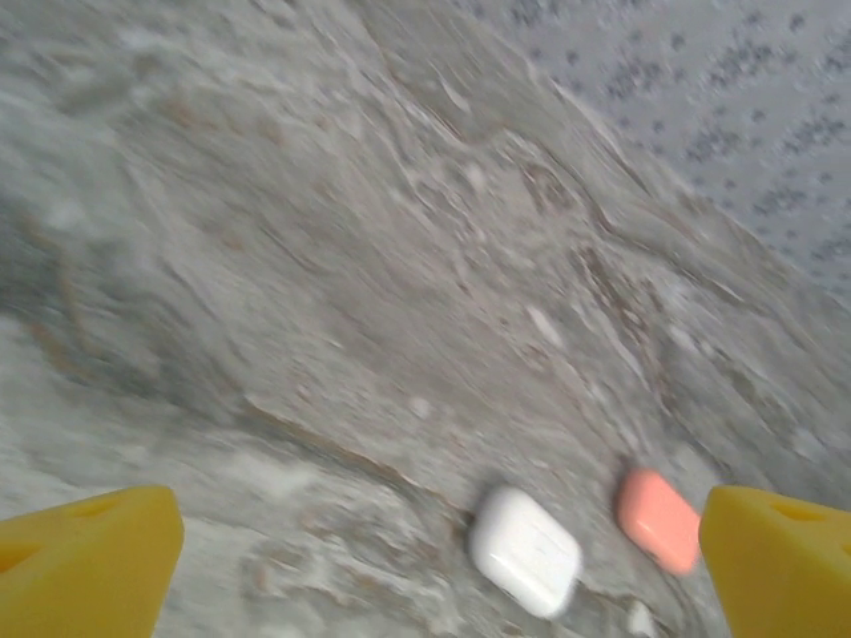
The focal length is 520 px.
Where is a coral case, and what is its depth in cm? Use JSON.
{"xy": [658, 520], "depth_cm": 30.6}
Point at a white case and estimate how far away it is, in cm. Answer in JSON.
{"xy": [525, 550], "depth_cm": 24.4}
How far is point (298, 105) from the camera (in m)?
0.29
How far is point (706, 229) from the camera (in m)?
0.52
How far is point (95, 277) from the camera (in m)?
0.21
